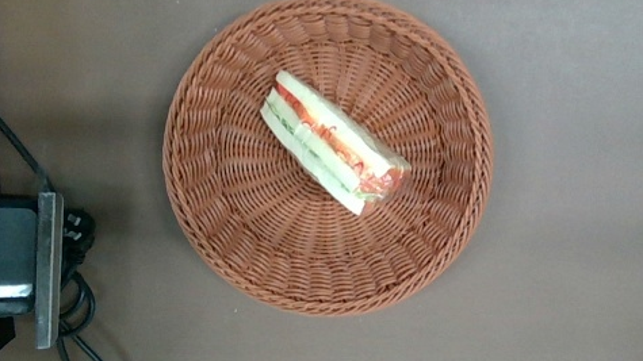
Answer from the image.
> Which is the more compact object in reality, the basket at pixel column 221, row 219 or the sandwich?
sandwich
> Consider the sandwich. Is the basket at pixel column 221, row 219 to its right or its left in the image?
left
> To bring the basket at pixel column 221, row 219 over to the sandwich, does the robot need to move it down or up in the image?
up
